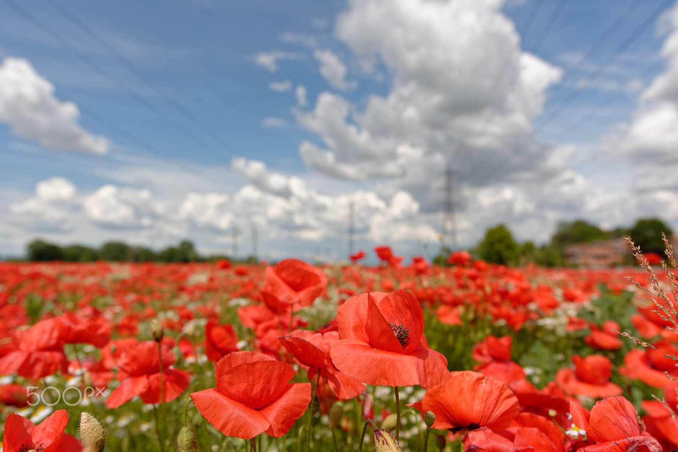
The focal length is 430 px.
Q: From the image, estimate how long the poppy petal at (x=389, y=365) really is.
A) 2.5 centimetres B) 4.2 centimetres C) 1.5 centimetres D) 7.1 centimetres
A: D)
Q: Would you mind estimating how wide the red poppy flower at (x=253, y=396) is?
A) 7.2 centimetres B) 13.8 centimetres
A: A)
